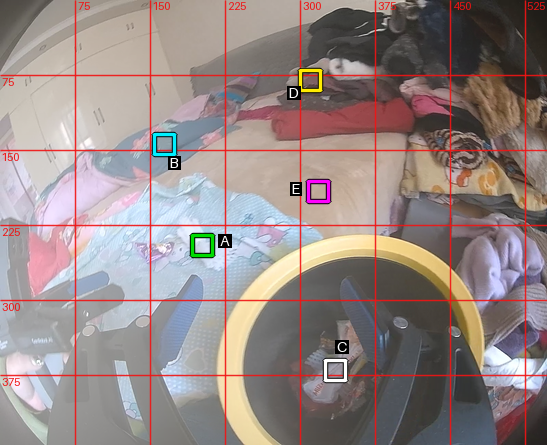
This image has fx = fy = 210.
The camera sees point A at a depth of 31 centimeters.
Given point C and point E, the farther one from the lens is point E.
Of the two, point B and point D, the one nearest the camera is point D.
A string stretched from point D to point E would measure 55 centimeters.
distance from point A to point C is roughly 30 centimeters
